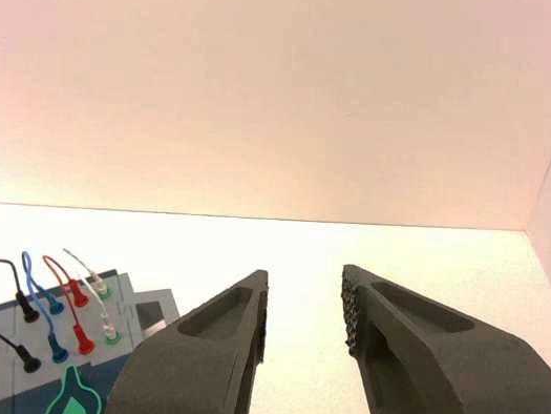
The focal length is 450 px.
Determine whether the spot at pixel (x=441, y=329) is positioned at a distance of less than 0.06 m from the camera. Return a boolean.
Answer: False
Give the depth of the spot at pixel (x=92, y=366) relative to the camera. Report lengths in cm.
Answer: Maybe 39 cm.
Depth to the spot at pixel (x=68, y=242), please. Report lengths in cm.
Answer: 63 cm.
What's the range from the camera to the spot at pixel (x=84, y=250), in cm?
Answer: Somewhere near 61 cm.
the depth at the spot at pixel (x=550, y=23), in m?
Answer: Estimated at 0.47 m.
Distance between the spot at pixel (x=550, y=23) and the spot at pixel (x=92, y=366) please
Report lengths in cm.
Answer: Roughly 57 cm in a straight line.
